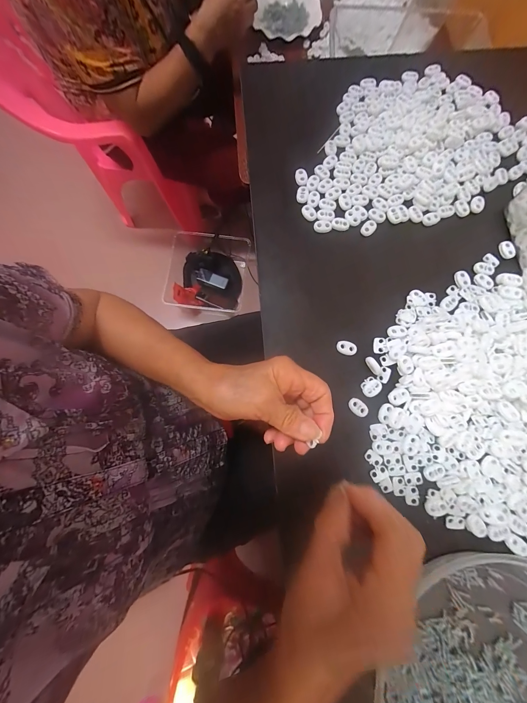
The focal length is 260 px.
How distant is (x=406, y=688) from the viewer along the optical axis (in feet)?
0.849

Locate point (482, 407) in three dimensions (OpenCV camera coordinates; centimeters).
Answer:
(23.3, 5.8, 28.6)

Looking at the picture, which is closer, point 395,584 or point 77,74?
point 395,584

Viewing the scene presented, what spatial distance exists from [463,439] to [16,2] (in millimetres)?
1054

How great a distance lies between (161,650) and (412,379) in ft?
3.656

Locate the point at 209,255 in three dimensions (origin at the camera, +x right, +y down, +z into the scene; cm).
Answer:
(-22.9, -40.5, 104.5)

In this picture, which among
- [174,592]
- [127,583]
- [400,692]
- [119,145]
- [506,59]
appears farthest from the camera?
[174,592]

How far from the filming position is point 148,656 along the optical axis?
2.646ft

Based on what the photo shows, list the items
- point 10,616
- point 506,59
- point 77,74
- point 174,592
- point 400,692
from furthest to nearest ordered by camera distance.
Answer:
point 174,592 → point 77,74 → point 506,59 → point 400,692 → point 10,616

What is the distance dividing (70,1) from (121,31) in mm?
88

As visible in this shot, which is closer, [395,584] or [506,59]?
[395,584]

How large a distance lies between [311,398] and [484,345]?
21.2 centimetres

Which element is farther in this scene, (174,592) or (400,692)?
(174,592)

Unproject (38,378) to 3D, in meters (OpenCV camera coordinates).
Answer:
(-0.175, 0.019, 0.197)

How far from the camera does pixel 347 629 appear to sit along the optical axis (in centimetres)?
15.6

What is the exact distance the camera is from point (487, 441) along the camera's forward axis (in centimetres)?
28.7

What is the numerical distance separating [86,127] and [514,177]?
94.9cm

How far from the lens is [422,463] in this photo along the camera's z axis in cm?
28.8

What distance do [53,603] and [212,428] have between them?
23.1 centimetres

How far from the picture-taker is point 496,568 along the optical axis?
27.7 cm

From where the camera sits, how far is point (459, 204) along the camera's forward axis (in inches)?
12.88

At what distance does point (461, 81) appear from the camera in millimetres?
354

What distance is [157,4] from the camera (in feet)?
1.792
